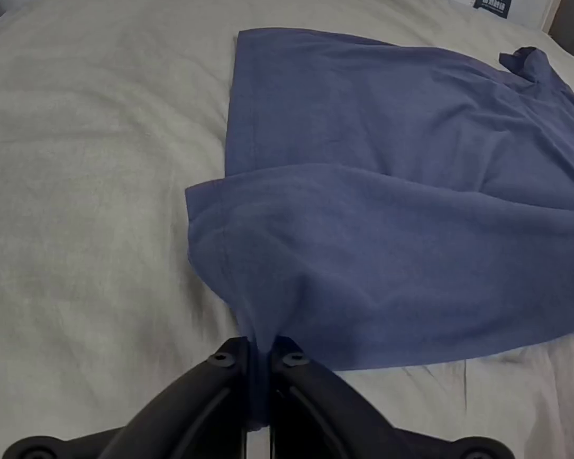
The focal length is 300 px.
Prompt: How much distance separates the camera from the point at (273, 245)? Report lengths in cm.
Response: I'd estimate 14.2 centimetres.

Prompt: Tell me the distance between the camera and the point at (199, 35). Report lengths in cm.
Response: 30.3 centimetres.

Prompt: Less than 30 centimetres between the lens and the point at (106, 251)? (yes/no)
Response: yes

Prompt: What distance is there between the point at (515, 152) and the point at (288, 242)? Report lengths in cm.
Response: That's roughly 24.8 centimetres.

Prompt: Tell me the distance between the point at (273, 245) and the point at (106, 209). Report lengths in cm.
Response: Around 11.2 centimetres.

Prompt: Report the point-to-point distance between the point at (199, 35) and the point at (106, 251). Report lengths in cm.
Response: Somewhere around 29.0 centimetres.

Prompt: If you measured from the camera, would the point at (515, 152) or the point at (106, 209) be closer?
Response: Closer: the point at (106, 209)

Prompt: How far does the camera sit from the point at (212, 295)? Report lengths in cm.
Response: I'd estimate 15.1 centimetres.

